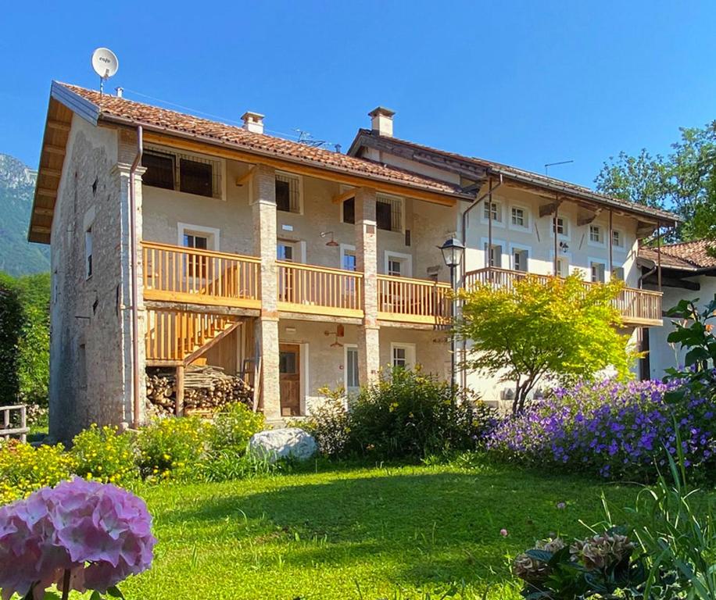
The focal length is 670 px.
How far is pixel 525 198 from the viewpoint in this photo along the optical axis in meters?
20.7

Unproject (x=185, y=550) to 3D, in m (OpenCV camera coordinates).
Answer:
(-1.34, 1.95, 5.19)

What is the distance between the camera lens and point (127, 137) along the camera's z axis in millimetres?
13305

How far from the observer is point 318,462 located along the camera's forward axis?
1082 centimetres

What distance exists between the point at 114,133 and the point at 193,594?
11901 mm

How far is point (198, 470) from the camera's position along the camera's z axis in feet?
33.0

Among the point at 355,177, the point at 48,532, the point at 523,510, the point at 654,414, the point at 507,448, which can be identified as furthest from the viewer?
the point at 355,177

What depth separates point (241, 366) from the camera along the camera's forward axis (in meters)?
16.7

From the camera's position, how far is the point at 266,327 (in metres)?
14.5

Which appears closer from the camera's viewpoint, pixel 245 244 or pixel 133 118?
pixel 133 118

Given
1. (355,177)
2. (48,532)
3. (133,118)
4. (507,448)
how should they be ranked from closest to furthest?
(48,532) < (507,448) < (133,118) < (355,177)

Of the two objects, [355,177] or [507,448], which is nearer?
[507,448]

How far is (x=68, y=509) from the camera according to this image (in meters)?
1.52

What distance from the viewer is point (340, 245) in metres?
18.3

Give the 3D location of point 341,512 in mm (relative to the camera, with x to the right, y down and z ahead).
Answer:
(-153, 2021, 6348)

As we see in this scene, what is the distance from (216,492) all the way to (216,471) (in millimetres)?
1633

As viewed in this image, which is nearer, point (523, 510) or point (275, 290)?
point (523, 510)

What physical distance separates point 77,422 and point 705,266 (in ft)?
72.4

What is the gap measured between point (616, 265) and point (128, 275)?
16812mm

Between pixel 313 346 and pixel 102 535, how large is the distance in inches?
633

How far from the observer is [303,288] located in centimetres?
1543

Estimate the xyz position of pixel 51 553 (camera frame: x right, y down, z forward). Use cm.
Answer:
(-68, 56, 148)

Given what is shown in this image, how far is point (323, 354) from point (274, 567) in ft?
43.6
